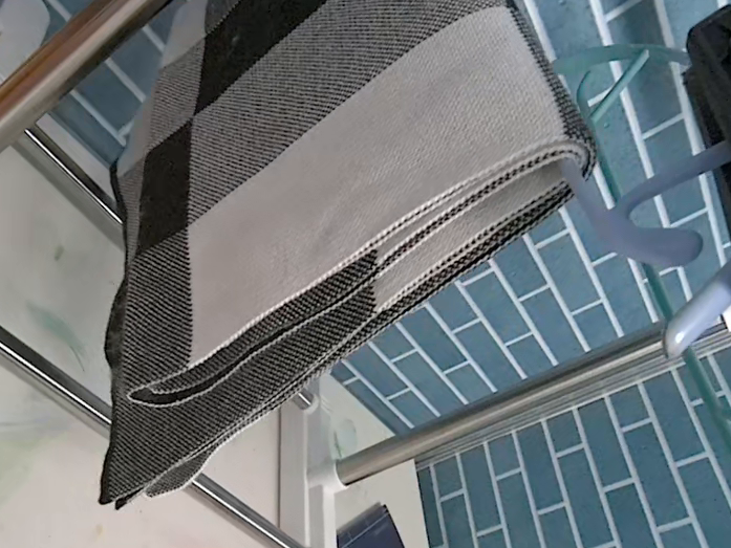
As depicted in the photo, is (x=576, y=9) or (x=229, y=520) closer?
(x=229, y=520)

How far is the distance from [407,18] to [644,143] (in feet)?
1.504

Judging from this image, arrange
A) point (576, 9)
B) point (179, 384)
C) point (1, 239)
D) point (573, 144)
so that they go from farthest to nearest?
point (576, 9) > point (1, 239) > point (179, 384) > point (573, 144)

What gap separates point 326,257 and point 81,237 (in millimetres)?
317

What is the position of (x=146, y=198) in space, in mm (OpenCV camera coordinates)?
(-100, -30, 317)

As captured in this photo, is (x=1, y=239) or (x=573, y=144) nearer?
(x=573, y=144)

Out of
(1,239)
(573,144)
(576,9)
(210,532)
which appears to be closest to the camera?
(573,144)

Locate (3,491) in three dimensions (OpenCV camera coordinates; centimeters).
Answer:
(-19.7, 11.1, 35.6)

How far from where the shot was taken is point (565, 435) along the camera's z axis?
2.925 ft

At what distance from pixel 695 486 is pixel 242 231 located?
27.00 inches

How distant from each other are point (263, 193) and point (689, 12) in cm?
45.8

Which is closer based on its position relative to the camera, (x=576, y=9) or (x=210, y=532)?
(x=210, y=532)

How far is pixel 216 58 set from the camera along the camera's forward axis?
13.44 inches

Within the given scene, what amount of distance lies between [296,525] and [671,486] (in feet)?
1.524

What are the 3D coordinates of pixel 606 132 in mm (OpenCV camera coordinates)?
(209, -111, 664)

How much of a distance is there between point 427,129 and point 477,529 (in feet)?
2.392

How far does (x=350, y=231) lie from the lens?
10.19 inches

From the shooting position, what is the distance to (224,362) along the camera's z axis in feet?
0.864

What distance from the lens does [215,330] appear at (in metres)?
0.267

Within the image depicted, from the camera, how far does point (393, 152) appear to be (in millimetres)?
264

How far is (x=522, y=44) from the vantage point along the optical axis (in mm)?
260

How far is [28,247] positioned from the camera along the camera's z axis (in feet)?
1.498

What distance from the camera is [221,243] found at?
290 mm
